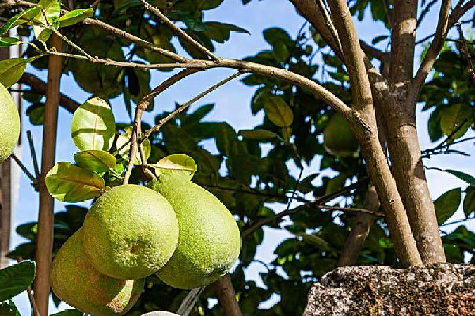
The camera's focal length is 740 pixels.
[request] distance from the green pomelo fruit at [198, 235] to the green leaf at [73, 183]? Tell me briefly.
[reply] Looks like 0.209 metres.
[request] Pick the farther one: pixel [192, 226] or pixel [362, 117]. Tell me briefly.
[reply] Pixel [362, 117] is deeper.
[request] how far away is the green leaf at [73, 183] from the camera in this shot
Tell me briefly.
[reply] 1.120 metres.
